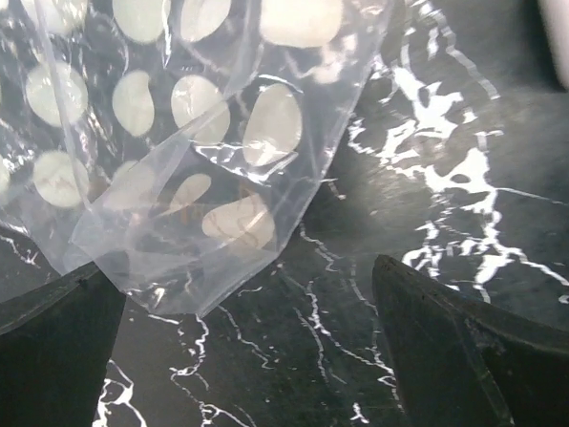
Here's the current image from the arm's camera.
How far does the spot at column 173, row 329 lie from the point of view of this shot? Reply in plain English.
It's roughly 9.0 inches from the lens.
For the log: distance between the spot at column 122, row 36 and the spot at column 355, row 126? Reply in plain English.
Looks like 4.5 inches.
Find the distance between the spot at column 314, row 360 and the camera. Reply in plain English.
9.2 inches.
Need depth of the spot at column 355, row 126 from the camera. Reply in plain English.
Roughly 7.6 inches from the viewpoint.
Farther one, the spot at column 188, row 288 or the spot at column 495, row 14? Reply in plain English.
The spot at column 188, row 288 is the more distant one.
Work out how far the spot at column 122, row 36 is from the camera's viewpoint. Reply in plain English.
7.2 inches from the camera.
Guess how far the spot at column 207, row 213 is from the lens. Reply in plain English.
That's 8.2 inches.
